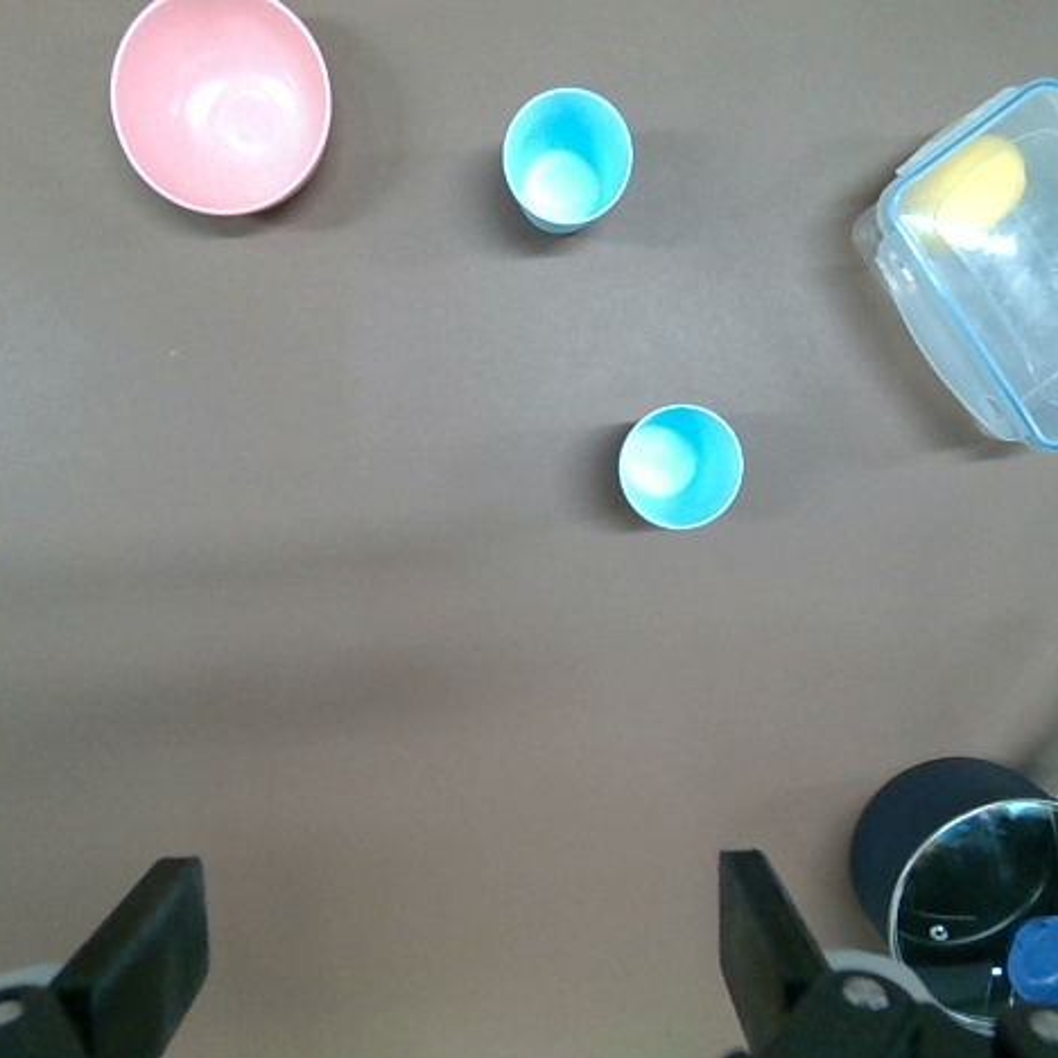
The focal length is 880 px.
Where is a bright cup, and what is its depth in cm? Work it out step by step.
Position in the image: (566, 145)
Endpoints: (534, 100), (603, 214)
Size in the image = sqrt((603 - 534)^2 + (214 - 100)^2) = 133 px
Real size: about 8.2 cm
Distance from the camera = focal length * real size / size in the image = 880 * 8.2 / 133 = 54.3 cm
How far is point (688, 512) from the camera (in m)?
0.582
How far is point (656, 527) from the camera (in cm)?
62.8
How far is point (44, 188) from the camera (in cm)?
58.6
